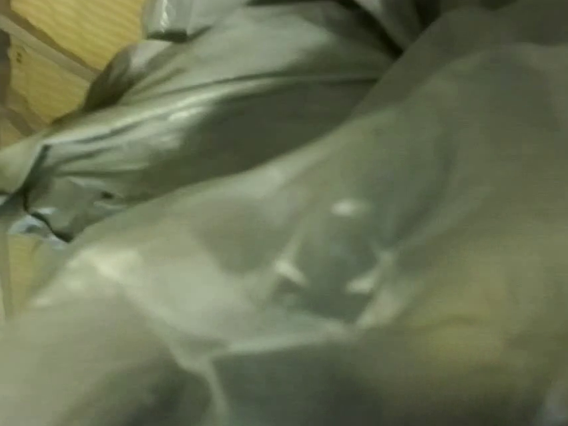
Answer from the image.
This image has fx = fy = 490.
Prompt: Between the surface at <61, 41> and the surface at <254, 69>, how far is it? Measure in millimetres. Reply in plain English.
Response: Measured in 3D, the distance from the surface at <254, 69> to the surface at <61, 41> is 307 millimetres.

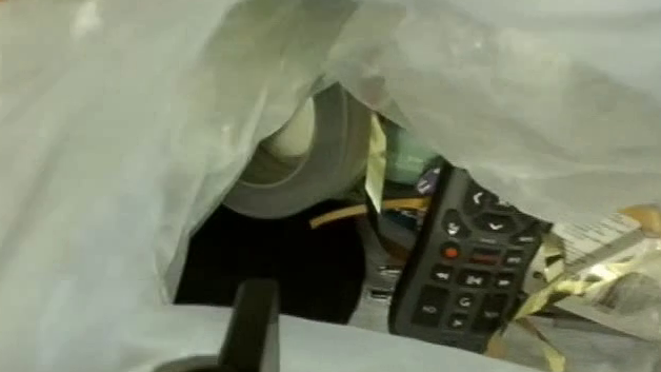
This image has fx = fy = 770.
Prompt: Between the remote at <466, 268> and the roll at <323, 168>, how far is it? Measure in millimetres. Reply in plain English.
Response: Measured in 3D, the distance from the roll at <323, 168> to the remote at <466, 268> is 68 millimetres.

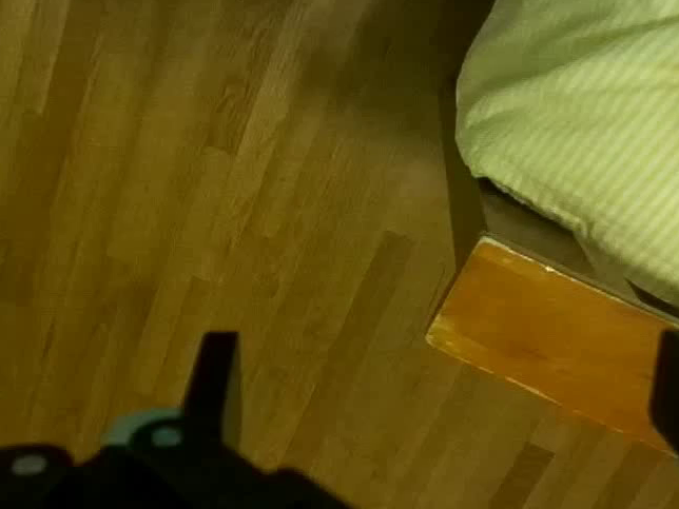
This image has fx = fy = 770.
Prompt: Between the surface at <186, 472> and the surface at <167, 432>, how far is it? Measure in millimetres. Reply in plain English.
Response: Measured in 3D, the distance from the surface at <167, 432> to the surface at <186, 472> is 10 millimetres.

